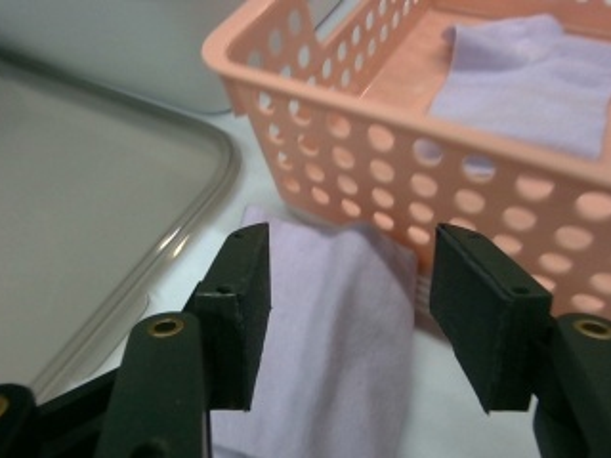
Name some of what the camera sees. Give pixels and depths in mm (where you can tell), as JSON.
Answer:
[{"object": "basket", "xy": [531, 220], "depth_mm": 118}, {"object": "sock", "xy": [342, 315]}]

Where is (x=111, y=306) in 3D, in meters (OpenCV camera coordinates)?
(-0.087, 0.035, 0.187)

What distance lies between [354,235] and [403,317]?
0.120ft

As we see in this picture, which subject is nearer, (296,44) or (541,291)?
(541,291)

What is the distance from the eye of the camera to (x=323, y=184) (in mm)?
168

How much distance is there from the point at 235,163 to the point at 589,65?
0.627 feet

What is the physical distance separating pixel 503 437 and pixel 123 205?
20.2 centimetres

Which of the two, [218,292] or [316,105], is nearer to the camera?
[218,292]

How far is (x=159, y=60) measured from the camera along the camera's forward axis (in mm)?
224

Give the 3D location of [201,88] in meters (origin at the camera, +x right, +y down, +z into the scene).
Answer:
(-0.058, -0.079, 0.234)

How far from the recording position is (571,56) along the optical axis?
21.5cm

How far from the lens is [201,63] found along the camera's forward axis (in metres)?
0.219

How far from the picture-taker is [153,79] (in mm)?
243

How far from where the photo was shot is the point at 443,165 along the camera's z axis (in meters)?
0.120

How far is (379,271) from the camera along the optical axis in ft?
0.523

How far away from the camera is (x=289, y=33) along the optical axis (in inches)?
6.74

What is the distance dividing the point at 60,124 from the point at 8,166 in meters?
0.040

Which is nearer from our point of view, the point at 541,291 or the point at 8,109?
the point at 541,291
